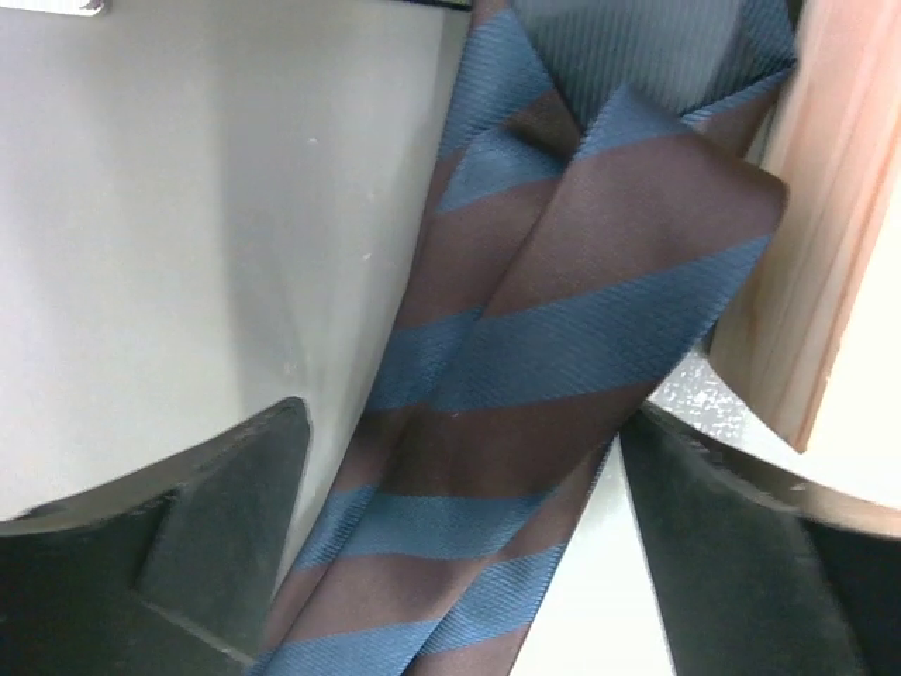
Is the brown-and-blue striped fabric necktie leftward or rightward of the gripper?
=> right
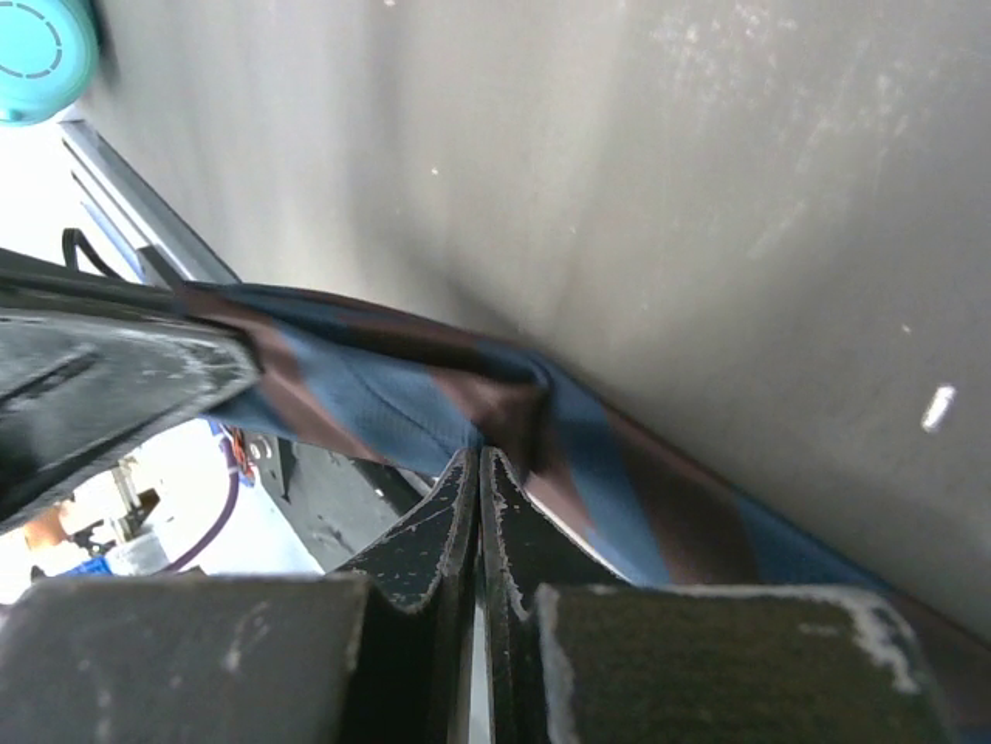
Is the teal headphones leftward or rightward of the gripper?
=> left
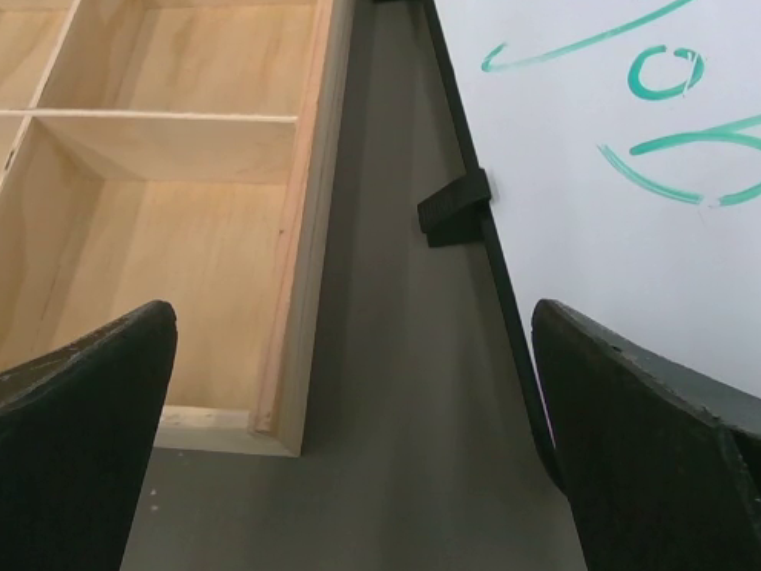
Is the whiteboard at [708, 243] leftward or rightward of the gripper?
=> right
